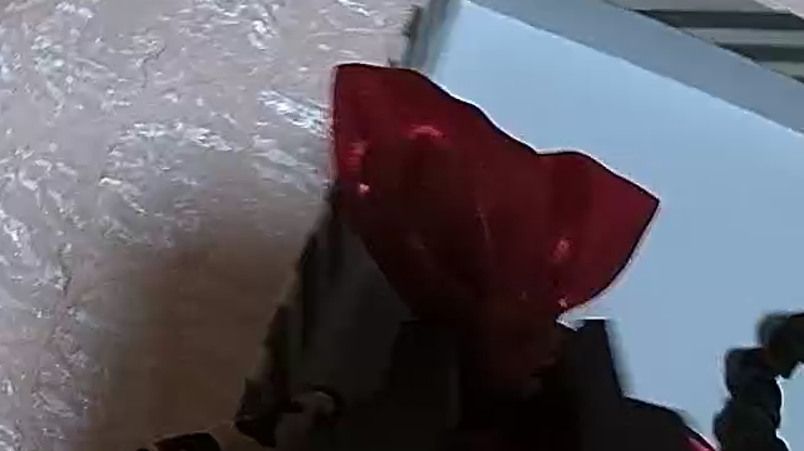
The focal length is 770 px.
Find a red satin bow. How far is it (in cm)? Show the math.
Position in the image: (493, 236)
Edges: (332, 142), (591, 298)
Apparent span = sqrt((591 - 332)**2 + (298 - 142)**2) = 302 px
True span ~ 4.8 cm
Depth = focal length * true span / apparent span = 770 * 4.8 / 302 = 12.2 cm
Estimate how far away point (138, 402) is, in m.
0.13
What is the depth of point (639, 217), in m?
0.13
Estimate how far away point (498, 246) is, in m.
0.12
